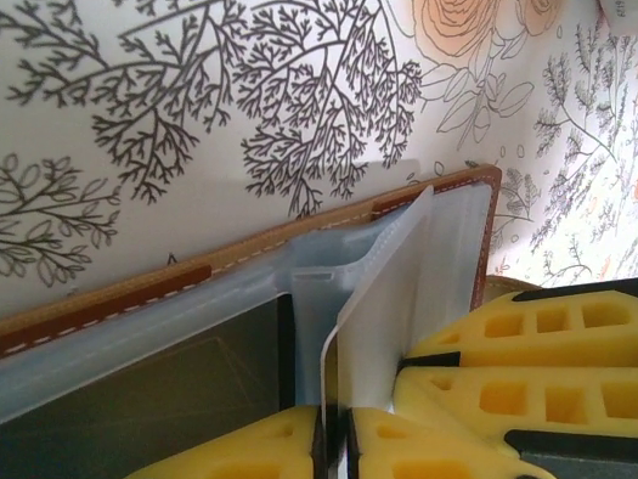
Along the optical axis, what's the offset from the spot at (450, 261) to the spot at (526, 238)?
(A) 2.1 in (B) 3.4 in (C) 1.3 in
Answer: (A)
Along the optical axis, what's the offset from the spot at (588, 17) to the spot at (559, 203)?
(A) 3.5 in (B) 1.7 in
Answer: (B)
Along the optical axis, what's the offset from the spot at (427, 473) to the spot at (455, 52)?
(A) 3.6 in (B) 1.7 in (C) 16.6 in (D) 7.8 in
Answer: (B)
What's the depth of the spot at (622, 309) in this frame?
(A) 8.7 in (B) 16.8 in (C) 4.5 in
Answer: (C)
